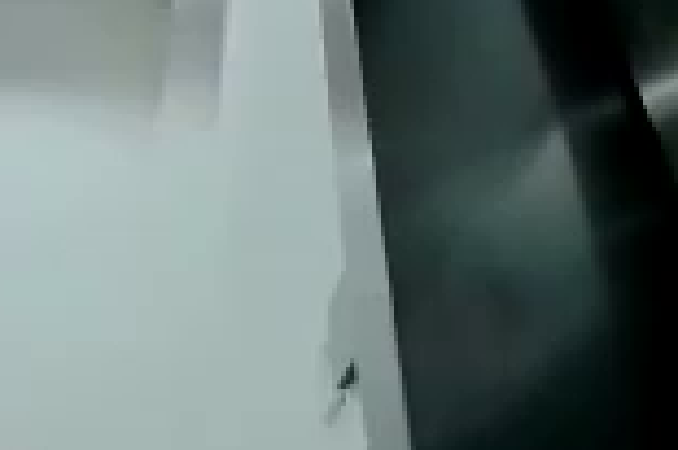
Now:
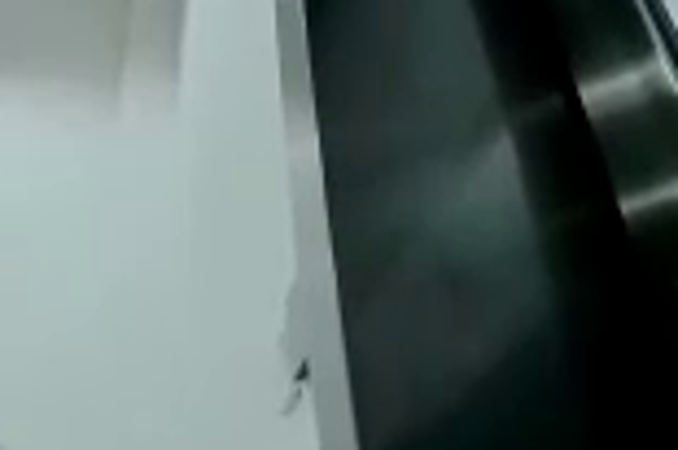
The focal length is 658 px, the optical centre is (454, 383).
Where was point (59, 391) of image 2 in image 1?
[98, 399]
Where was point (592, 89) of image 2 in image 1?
[654, 88]
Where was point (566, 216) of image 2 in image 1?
[624, 220]
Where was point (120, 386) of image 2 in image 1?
[159, 395]
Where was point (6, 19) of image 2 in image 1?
[48, 32]
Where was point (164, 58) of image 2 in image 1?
[204, 70]
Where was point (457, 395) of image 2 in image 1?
[516, 402]
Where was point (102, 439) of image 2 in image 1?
[141, 447]
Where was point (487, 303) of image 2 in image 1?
[547, 306]
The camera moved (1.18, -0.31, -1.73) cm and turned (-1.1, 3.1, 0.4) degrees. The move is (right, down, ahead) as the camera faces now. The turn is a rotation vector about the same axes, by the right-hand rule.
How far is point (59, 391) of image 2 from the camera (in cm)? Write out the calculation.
Same point in image 1: (98, 399)
Lens distortion: too large to triangulate
Depth by eye ≈ 321.8 cm
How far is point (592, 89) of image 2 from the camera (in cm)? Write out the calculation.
Same point in image 1: (654, 88)
Lens distortion: too large to triangulate
Depth by eye ≈ 47.0 cm
